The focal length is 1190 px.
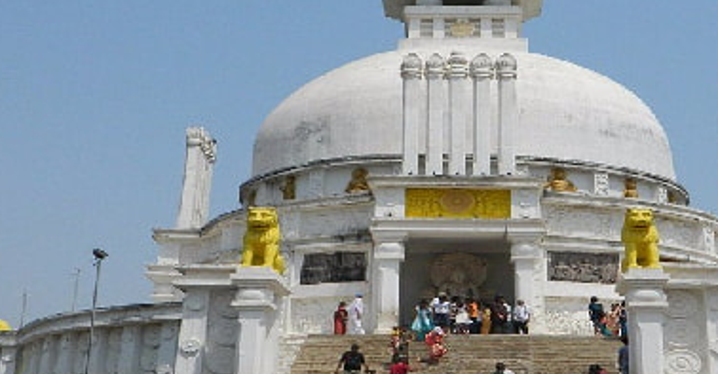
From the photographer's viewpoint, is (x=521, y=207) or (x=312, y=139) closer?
(x=521, y=207)

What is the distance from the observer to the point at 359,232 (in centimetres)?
3544

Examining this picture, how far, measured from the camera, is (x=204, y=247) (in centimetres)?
4144

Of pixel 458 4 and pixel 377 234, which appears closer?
pixel 377 234

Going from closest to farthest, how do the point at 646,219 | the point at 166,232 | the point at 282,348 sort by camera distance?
the point at 646,219 → the point at 282,348 → the point at 166,232

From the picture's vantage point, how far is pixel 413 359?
26.2 meters

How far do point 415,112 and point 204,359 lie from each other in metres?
14.4

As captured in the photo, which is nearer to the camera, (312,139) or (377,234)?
(377,234)

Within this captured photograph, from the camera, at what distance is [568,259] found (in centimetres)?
3486

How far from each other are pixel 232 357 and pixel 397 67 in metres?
22.1

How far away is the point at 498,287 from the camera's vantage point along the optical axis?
35.4 metres

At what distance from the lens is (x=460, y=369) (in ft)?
83.3

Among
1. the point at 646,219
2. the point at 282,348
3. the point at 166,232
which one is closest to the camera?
the point at 646,219

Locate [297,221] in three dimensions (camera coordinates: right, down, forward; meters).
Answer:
(-1.90, 1.05, 37.26)

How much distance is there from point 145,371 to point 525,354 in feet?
38.4

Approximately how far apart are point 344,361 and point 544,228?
35.0 ft

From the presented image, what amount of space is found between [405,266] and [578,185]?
8498 mm

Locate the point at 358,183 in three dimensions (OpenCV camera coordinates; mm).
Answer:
(-21, -132, 39860)

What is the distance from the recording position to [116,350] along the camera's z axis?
34135 millimetres

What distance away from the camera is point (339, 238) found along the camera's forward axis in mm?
35621

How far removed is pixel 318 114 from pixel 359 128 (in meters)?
2.13

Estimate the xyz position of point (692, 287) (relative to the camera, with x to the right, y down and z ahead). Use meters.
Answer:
(6.72, 2.04, 23.68)

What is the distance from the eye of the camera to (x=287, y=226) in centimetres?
3735
